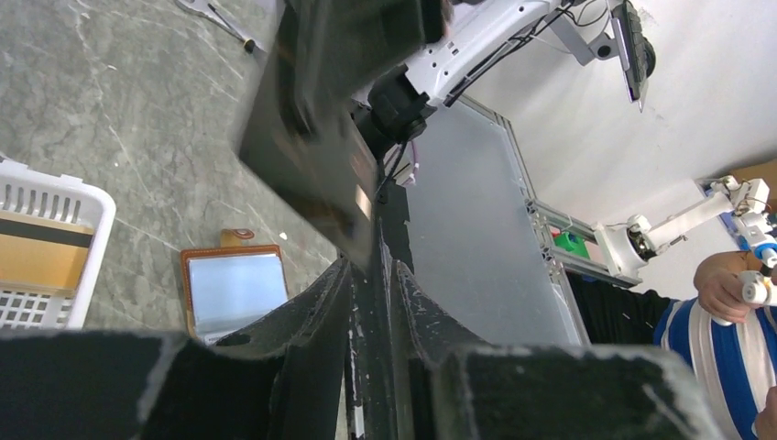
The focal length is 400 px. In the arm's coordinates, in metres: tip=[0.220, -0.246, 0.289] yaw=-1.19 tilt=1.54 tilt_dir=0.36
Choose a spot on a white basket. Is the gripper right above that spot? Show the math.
White basket: pixel (38, 194)
Spot straight below the gripper: (194, 404)
Offset right in the image ≈ -0.166 m
Offset up in the image ≈ 0.128 m
Image right, in the arm's axes = (cos(yaw), sin(yaw)) = (cos(-1.19), sin(-1.19)) = (0.372, -0.928)
Image up, in the arm's axes = (-sin(yaw), cos(yaw)) = (0.928, 0.372)
Move = offset right × image right + offset up × image up = -0.166 × (0.372, -0.928) + 0.128 × (0.928, 0.372) = (0.057, 0.202) m
Goal = tip + move = (0.220, -0.246) + (0.057, 0.202) = (0.277, -0.044) m
Length of the move = √(0.057² + 0.202²) = 0.210 m
Lined up (within 0.02 m)? 0.210 ≥ 0.02, so no
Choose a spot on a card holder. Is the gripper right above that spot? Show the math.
Card holder: pixel (235, 289)
Spot straight below the gripper: (194, 404)
Offset right in the image ≈ 0.005 m
Offset up in the image ≈ 0.105 m
Image right, in the arm's axes = (cos(yaw), sin(yaw)) = (cos(-1.19), sin(-1.19)) = (0.372, -0.928)
Image up, in the arm's axes = (-sin(yaw), cos(yaw)) = (0.928, 0.372)
Move = offset right × image right + offset up × image up = 0.005 × (0.372, -0.928) + 0.105 × (0.928, 0.372) = (0.099, 0.034) m
Goal = tip + move = (0.220, -0.246) + (0.099, 0.034) = (0.319, -0.212) m
Length of the move = √(0.099² + 0.034²) = 0.105 m
Lined up (within 0.02 m)? 0.105 ≥ 0.02, so no
